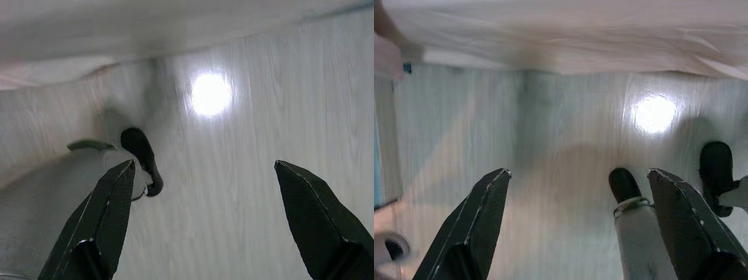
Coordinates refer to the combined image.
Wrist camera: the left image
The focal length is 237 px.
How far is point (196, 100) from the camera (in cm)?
59.1
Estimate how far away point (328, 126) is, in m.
0.616
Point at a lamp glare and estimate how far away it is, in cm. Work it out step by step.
Location: (210, 93)
Endpoints: (207, 116), (214, 72)
Size in pixels = sqrt((214 - 207)^2 + (116 - 72)^2) = 45 px
Actual size: about 10.9 cm
Depth = focal length * actual size / size in pixels = 237 * 10.9 / 45 = 57.4 cm
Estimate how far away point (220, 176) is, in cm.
63.5
